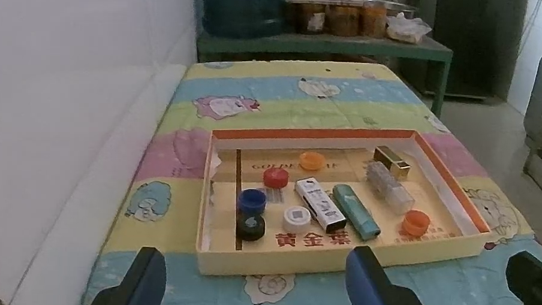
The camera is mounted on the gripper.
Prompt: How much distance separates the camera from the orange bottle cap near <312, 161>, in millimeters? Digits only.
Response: 479

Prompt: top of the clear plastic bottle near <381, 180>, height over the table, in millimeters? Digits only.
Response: 24

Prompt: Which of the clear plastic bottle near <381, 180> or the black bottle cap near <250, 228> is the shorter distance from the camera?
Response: black bottle cap

